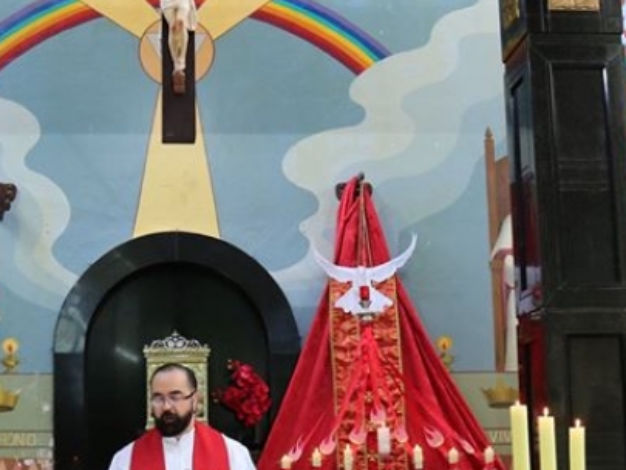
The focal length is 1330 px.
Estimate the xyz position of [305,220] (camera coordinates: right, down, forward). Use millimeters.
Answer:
(-58, -102, 9356)

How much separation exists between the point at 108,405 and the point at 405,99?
9.93 feet

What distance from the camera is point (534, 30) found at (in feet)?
23.7

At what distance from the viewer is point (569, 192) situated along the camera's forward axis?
705cm

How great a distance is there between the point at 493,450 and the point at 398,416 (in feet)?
2.60

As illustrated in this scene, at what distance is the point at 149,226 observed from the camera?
9.26 meters

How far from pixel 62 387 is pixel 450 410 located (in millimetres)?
2546

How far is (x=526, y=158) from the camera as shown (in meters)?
7.27

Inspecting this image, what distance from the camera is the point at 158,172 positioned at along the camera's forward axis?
935cm

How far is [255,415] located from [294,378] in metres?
0.41

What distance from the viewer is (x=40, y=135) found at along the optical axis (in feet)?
30.6

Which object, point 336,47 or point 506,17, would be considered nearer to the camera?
point 506,17

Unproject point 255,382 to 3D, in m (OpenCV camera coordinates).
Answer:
(-0.38, 0.98, 8.84)

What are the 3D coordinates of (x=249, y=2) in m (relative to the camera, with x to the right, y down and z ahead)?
(-0.47, -1.70, 9.75)

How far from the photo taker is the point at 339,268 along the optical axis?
884cm

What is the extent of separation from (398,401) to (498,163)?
205 cm

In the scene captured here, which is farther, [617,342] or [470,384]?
[470,384]

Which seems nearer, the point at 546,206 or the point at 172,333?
the point at 546,206

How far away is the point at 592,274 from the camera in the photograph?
6980 mm

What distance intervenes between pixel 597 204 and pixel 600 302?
513 millimetres

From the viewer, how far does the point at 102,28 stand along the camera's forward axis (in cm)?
957
